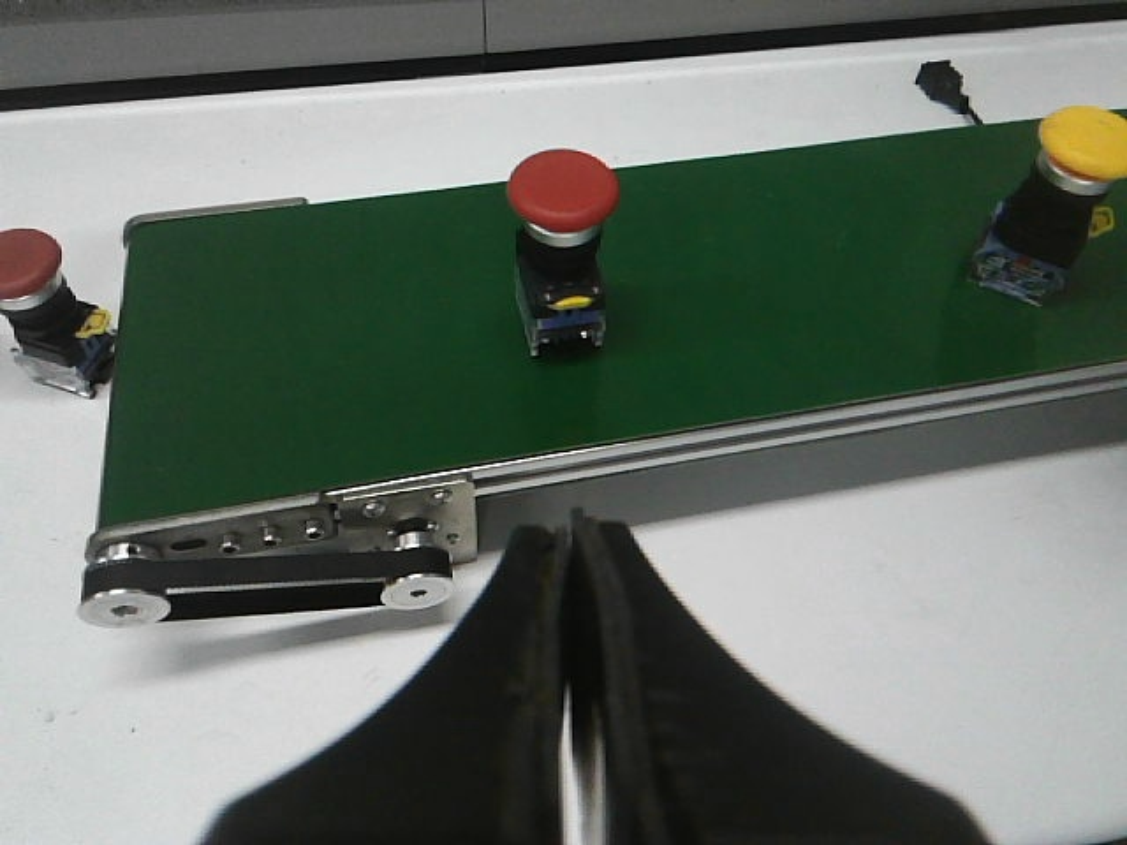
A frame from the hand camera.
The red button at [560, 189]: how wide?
About 3.8 centimetres.
